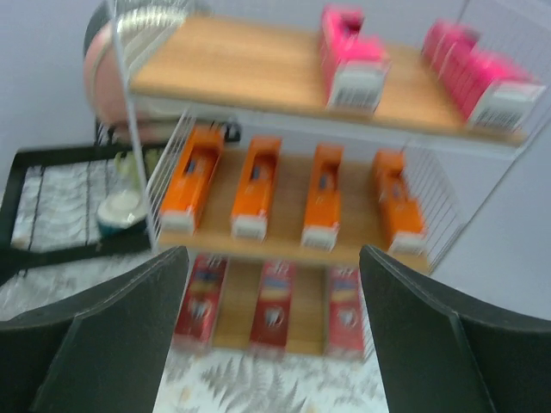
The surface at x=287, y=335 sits 53.5 centimeters from the camera.
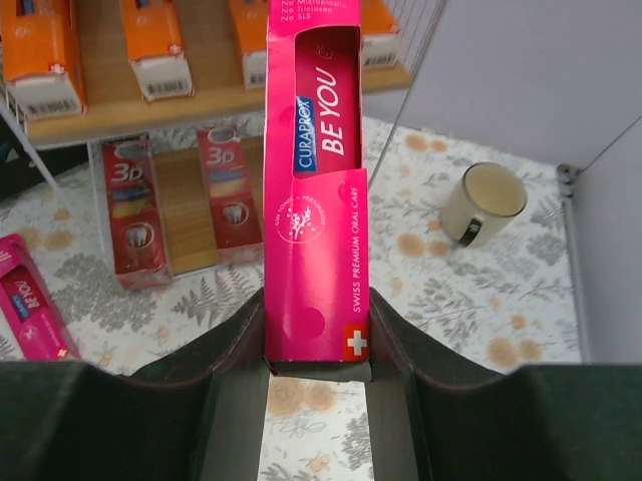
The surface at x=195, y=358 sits 8.0 centimeters from the camera.
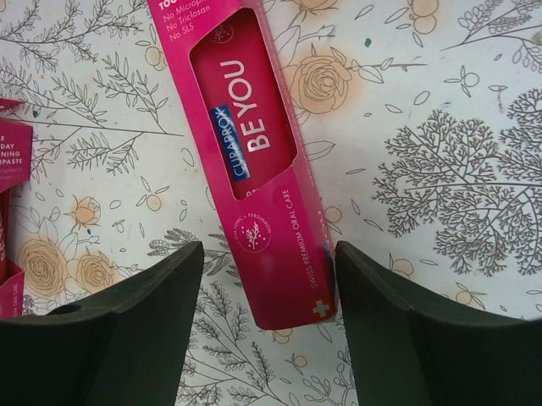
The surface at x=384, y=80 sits 14.6 centimeters from the camera.
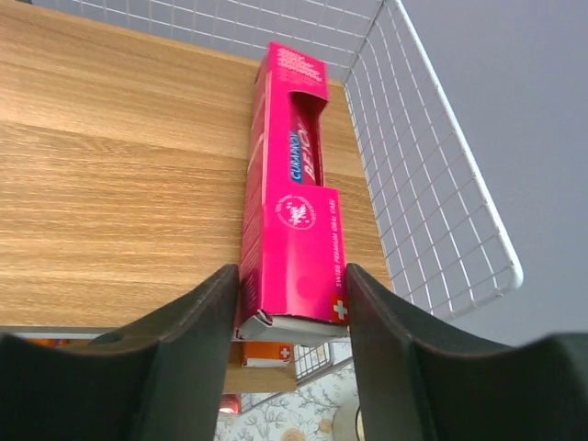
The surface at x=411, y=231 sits 18.1 centimeters from the camera.
